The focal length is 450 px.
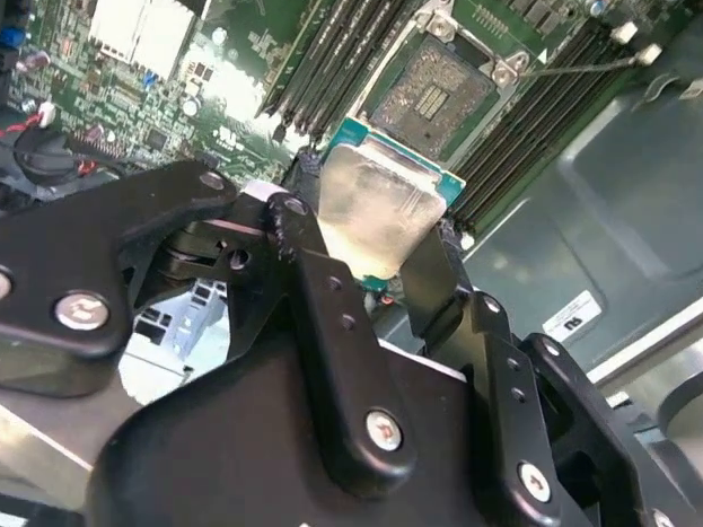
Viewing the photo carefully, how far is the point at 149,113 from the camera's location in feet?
0.891

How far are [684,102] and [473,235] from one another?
0.140m

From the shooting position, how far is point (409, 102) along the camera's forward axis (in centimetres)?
26.2

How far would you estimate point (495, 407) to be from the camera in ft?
0.268

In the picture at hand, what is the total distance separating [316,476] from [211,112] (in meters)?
0.255

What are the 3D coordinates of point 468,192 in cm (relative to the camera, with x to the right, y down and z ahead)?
(7.8, -4.8, 29.9)

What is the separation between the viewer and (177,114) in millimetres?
272

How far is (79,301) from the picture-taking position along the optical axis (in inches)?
2.42

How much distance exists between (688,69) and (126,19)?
0.305m

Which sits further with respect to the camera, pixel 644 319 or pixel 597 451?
pixel 644 319

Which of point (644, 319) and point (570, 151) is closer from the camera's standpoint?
point (644, 319)

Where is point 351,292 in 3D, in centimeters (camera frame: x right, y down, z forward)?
(0.0, 0.6, 8.9)

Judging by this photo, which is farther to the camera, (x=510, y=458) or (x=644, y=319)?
(x=644, y=319)

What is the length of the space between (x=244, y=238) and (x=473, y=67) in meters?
0.203

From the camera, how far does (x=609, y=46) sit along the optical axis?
0.243 meters

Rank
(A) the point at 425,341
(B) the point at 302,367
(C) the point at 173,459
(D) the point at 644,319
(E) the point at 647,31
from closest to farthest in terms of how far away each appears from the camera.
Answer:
(C) the point at 173,459
(B) the point at 302,367
(A) the point at 425,341
(D) the point at 644,319
(E) the point at 647,31

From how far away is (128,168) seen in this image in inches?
11.54

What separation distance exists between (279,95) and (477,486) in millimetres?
245

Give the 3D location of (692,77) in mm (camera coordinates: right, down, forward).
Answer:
(182, -99, 235)

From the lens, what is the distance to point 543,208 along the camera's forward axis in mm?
294

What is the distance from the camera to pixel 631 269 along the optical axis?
21.6cm

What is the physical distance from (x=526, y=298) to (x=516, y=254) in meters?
0.040

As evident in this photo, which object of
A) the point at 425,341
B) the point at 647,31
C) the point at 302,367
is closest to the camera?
the point at 302,367
